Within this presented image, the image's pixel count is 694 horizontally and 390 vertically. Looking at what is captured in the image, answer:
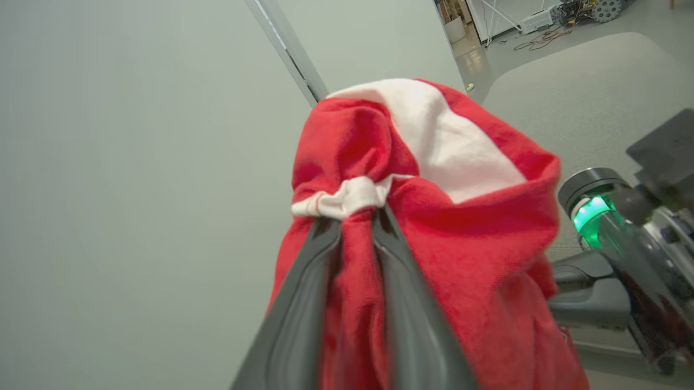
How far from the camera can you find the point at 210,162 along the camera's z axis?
50.2 centimetres

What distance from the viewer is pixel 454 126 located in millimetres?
118

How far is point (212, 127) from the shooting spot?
51.1cm

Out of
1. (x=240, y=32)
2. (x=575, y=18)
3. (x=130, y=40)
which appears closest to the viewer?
(x=130, y=40)

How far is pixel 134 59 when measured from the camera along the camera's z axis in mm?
420

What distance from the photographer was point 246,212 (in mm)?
546

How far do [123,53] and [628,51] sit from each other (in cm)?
127.3

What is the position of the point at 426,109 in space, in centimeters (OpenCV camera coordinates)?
(3.4, -3.4, 11.5)

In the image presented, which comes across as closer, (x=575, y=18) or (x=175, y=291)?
(x=175, y=291)

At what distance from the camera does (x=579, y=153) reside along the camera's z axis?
0.51 m

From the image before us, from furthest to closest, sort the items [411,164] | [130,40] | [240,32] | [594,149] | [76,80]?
[240,32]
[594,149]
[130,40]
[76,80]
[411,164]

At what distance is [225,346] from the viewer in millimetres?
488

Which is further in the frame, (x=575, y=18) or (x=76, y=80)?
(x=575, y=18)

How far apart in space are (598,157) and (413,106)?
1.852 ft

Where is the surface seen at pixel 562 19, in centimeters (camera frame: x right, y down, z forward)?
(237.6, -184.9, 279.3)

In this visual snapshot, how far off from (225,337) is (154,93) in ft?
1.51

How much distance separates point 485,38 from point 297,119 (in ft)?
12.98

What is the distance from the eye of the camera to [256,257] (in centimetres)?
55.2

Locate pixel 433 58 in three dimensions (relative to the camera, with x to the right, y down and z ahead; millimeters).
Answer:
(396, -592, 1213)

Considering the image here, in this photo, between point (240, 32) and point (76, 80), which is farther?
point (240, 32)

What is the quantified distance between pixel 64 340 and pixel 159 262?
15.2 cm

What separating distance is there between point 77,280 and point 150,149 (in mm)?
219

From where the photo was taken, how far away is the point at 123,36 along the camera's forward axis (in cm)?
41.1
